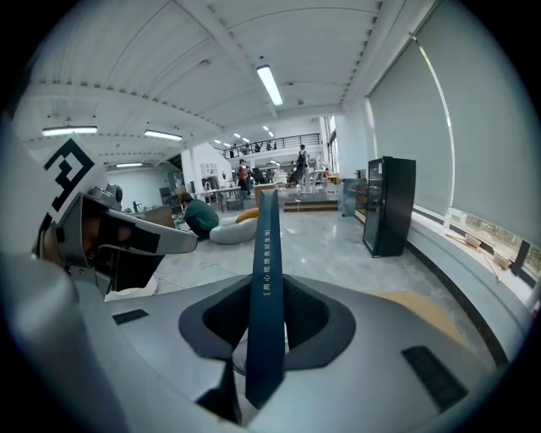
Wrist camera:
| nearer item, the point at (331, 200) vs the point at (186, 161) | the point at (331, 200) |
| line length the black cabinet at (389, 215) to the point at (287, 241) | 1.3m |
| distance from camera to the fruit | no fruit in this image |
